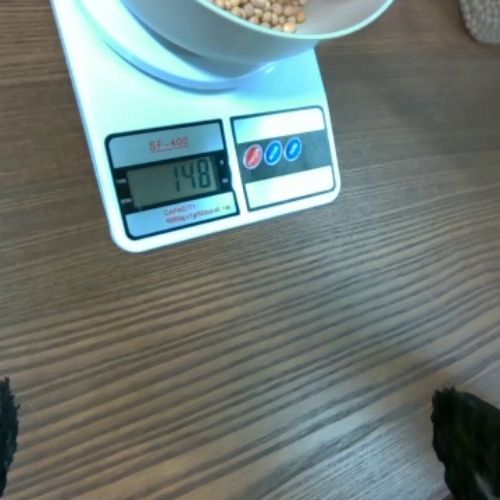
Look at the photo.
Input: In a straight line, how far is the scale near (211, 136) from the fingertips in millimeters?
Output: It's 186 mm.
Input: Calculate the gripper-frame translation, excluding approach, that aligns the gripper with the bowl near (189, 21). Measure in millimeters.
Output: Translate 19 mm left and 76 mm up.
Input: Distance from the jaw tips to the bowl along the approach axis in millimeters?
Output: Close to 136 mm.
